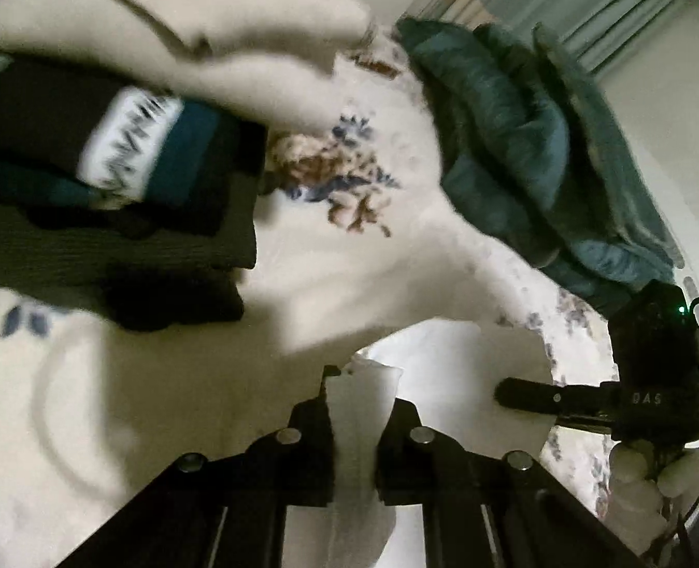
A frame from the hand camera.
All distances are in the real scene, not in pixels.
The straight-line distance between point (354,342) and point (456,315) is 13.0 centimeters.
Point (456,315) has a depth from the camera of 30.4 centimeters.
From the look of it, point (141,121) is 8.4 centimeters from the camera.
In this image, the depth of point (553,267) is roughly 47.6 centimeters.
Measured from the camera, point (195,236) is 13.4 centimeters away.
The camera sees point (354,342) at a depth of 22.7 centimeters.
Along the camera's viewing axis, point (544,238) is 41.8 centimeters out.
The estimated depth of point (187,391) from the camera is 15.2 centimeters.
